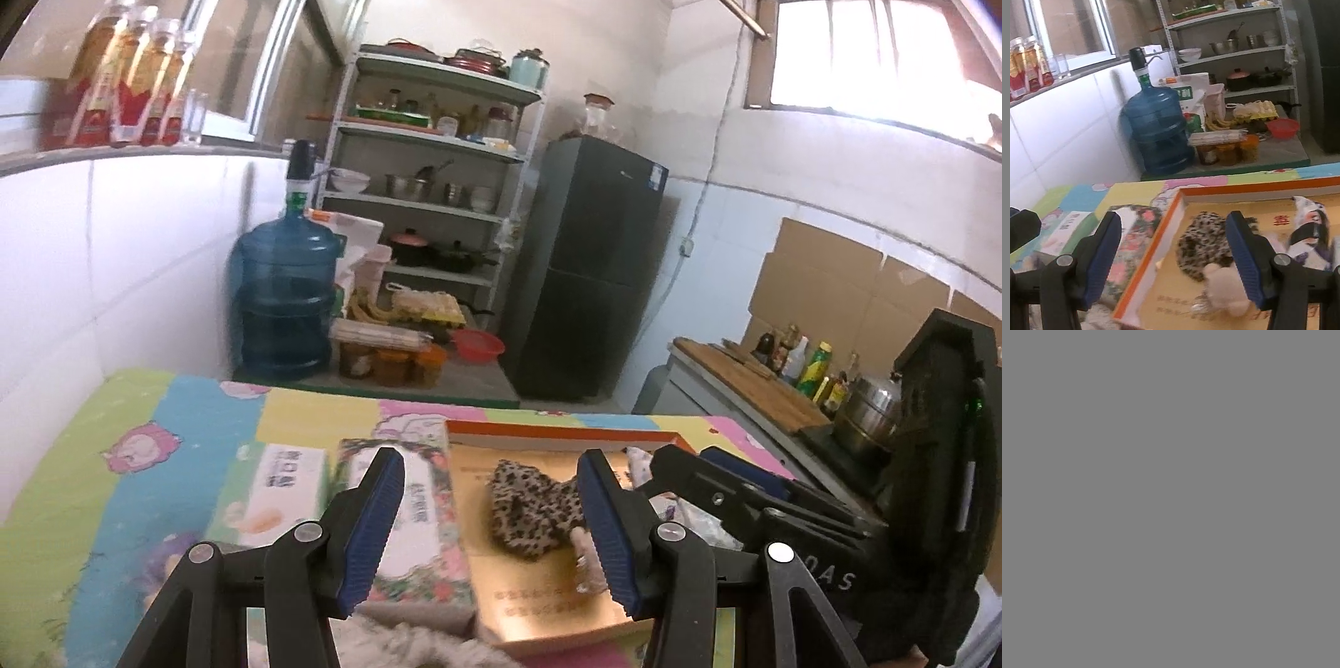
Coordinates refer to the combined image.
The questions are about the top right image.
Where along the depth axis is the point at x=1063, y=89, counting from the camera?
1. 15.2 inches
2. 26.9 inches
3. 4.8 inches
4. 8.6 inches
2. 26.9 inches
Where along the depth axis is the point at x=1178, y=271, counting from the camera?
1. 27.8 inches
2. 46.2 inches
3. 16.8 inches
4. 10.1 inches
4. 10.1 inches
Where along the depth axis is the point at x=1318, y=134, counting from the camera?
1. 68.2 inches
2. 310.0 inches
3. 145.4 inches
1. 68.2 inches
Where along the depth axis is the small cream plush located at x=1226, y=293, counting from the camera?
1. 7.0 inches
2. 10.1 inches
1. 7.0 inches
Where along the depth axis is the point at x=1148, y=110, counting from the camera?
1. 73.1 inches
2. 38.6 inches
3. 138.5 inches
2. 38.6 inches
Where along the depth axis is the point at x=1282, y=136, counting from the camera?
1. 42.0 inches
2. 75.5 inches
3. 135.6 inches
1. 42.0 inches
